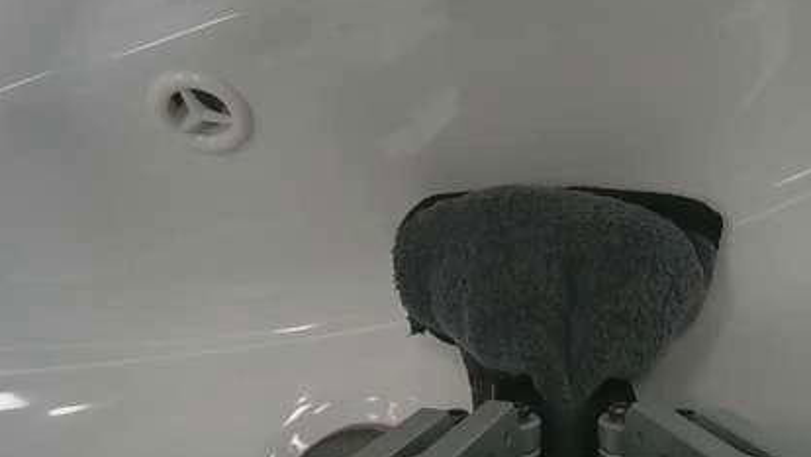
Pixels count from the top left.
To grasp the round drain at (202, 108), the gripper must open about 0.029 m.
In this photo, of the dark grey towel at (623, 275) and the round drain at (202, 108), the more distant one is the round drain.
